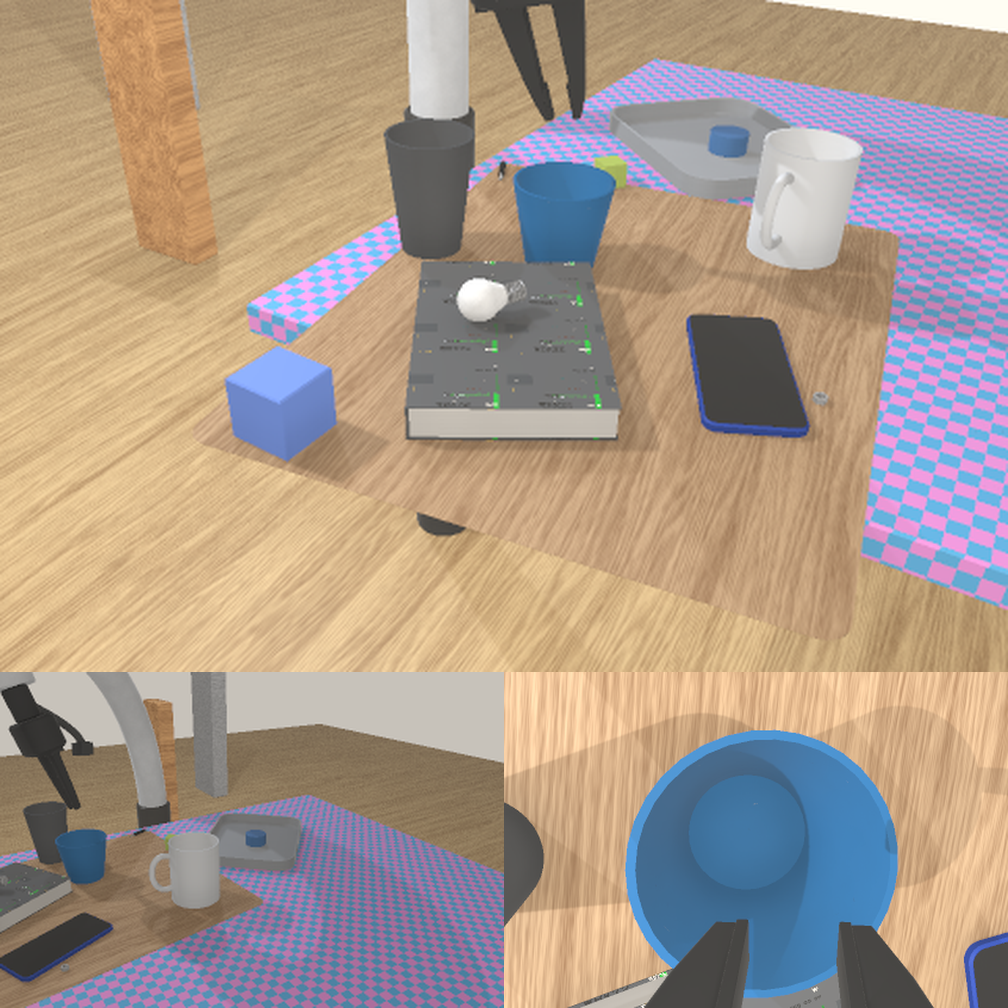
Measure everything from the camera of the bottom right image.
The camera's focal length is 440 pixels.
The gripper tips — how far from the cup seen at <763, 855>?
135 millimeters

